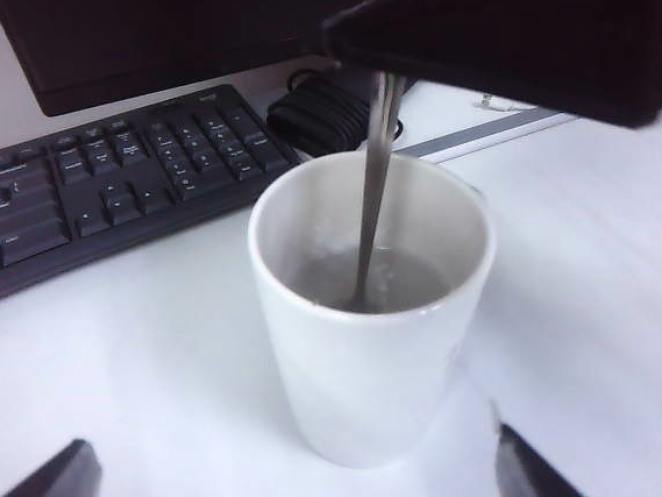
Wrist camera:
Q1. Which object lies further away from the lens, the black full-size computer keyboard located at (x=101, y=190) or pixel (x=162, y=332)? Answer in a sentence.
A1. Between pixel (x=162, y=332) and the black full-size computer keyboard located at (x=101, y=190), the one that lies farther from the camera is the black full-size computer keyboard located at (x=101, y=190).

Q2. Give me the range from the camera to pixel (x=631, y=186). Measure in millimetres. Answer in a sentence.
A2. From the viewpoint of this photo, pixel (x=631, y=186) is 368 millimeters away.

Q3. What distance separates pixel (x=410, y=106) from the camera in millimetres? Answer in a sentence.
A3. Pixel (x=410, y=106) sits 442 millimeters from the camera.

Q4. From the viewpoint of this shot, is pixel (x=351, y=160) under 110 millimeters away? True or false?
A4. false

